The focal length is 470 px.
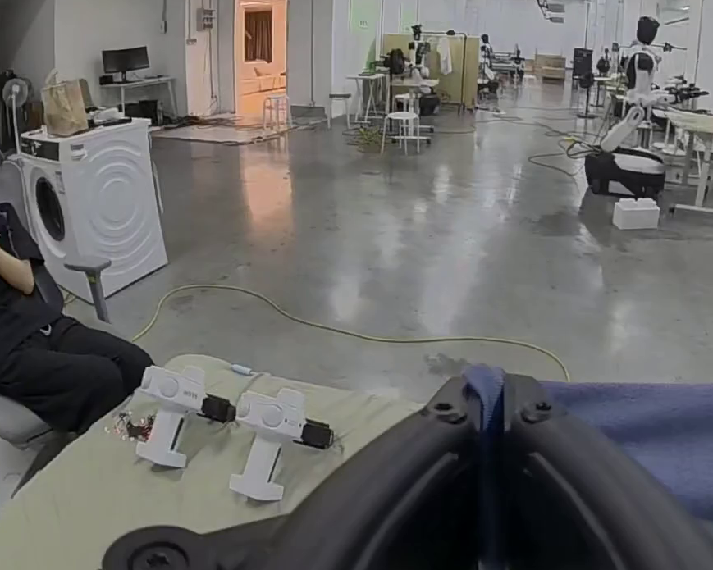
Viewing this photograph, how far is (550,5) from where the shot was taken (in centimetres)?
544.2

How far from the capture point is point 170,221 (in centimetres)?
337.6

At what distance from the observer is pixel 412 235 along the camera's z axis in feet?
9.92

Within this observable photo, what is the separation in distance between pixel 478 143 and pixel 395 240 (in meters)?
2.81

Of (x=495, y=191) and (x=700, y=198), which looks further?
(x=495, y=191)

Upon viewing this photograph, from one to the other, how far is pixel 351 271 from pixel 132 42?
5899mm

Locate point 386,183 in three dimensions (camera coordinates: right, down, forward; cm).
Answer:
(25.3, -87.9, 399.9)

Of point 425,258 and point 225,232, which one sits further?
point 225,232

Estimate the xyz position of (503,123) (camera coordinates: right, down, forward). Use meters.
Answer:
(2.034, -2.275, 6.053)

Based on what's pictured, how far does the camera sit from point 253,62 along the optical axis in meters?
6.79

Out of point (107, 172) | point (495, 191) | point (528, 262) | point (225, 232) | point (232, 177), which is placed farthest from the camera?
point (232, 177)

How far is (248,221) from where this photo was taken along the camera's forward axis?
334.1 cm

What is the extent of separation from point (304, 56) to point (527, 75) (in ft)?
11.01

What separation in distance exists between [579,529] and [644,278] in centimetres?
267.7

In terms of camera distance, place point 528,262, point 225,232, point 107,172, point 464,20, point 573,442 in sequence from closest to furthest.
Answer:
point 573,442 → point 107,172 → point 528,262 → point 225,232 → point 464,20

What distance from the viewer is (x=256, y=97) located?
22.886 feet

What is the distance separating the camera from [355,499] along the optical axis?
0.244 ft

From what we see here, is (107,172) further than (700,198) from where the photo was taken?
No

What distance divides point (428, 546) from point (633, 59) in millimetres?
3920

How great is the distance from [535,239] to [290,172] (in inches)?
98.46

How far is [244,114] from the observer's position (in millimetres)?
6944

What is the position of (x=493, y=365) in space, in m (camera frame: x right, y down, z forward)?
(0.528, 0.333, 1.806)

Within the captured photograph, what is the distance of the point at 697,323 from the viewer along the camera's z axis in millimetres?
1818
